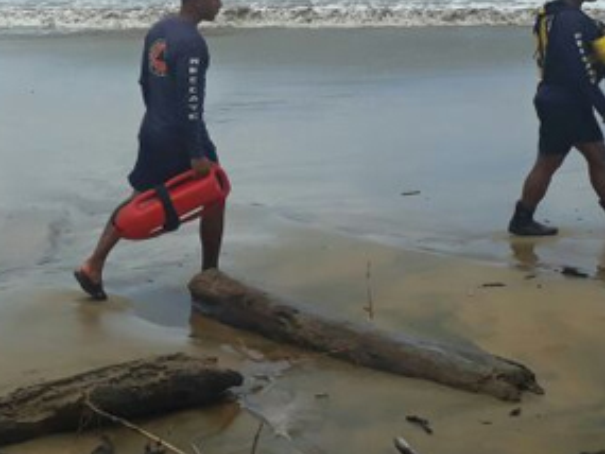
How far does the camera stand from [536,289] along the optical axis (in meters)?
6.88

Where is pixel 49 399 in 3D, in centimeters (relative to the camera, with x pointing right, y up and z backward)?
(-90, -62, -464)

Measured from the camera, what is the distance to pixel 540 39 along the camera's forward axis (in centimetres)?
857

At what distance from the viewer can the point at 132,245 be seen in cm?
797

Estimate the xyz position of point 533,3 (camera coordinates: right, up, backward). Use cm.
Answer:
(360, 353, -2162)

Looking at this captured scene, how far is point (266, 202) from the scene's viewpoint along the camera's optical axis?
29.3ft

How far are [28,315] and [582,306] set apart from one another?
266 cm

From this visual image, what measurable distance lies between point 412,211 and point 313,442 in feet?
13.5

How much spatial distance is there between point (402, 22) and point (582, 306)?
14039 mm

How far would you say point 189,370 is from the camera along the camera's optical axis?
491 centimetres

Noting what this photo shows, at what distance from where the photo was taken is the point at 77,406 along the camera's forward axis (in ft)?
15.2

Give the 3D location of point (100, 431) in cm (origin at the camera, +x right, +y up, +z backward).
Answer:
(-72, -73, -466)

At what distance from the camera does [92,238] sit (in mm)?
8027

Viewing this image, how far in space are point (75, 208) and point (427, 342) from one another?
12.5 ft

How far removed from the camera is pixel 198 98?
667 centimetres

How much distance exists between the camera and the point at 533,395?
5275mm

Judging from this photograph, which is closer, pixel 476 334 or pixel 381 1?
pixel 476 334

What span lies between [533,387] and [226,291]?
1574mm

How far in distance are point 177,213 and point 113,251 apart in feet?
3.85
